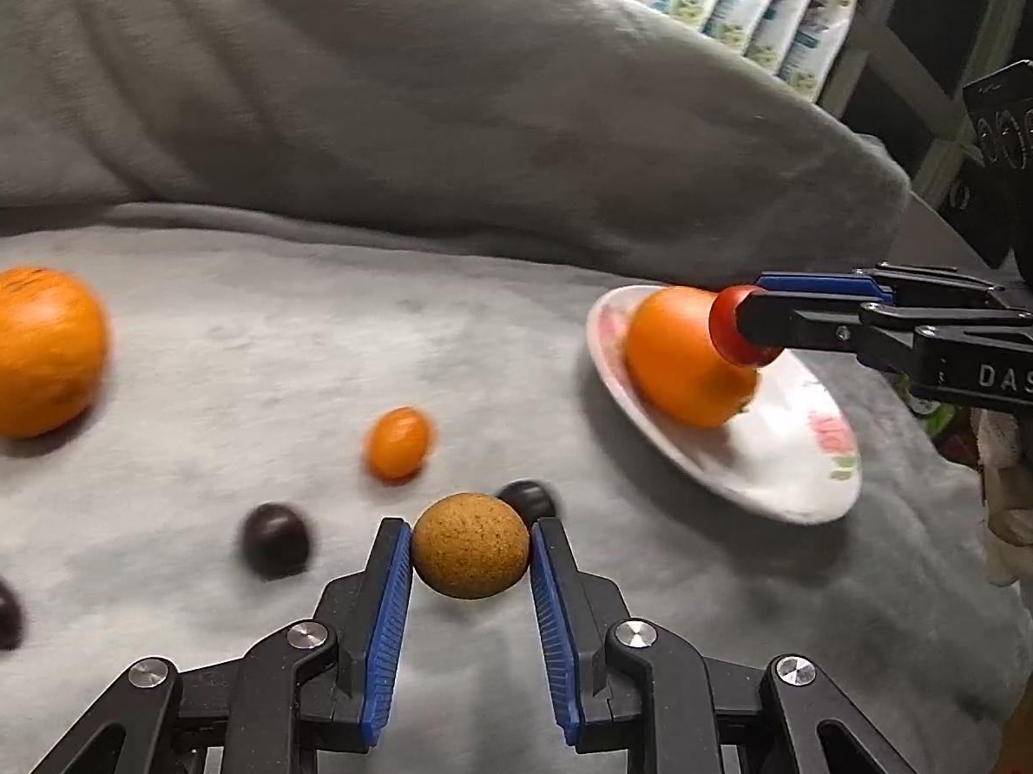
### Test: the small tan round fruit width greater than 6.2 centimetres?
no

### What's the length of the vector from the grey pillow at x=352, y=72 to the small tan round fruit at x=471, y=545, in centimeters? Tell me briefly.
Looks like 25 centimetres.

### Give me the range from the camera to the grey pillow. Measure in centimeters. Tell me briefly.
Close to 24 centimetres.

